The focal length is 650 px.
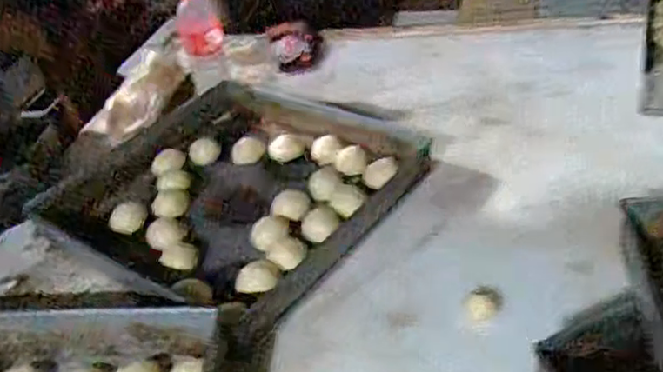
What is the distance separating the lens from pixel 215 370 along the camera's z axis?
60.7 cm

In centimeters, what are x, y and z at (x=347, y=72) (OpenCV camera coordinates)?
(3.1, -21.9, 125.2)

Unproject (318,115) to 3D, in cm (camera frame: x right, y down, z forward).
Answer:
(-2.1, -11.9, 109.0)

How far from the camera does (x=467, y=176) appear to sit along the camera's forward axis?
35.47 inches

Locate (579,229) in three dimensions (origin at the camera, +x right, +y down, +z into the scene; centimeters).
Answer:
(30.7, 5.4, 80.5)

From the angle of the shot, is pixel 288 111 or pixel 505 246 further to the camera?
pixel 288 111

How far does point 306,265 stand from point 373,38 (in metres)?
0.726

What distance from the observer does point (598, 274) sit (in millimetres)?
744

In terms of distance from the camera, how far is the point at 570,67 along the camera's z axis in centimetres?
118.4

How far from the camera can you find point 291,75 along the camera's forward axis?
1.261m

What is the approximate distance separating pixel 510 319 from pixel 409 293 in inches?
4.66

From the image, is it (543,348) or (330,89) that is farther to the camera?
(330,89)

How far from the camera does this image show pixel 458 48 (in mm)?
1282

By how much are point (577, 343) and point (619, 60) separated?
0.769 metres

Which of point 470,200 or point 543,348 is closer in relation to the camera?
point 543,348

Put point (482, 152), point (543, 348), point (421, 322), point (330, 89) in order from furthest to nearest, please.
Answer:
point (330, 89)
point (482, 152)
point (421, 322)
point (543, 348)

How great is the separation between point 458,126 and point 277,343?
18.20 inches

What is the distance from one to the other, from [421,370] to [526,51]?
0.770 m

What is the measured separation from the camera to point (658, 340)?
1.794 ft

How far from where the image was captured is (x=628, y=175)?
90.7 cm

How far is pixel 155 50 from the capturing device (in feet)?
4.039

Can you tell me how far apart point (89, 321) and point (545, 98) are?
78.7 cm

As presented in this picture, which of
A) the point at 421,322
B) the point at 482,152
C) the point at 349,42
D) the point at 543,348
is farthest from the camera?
the point at 349,42
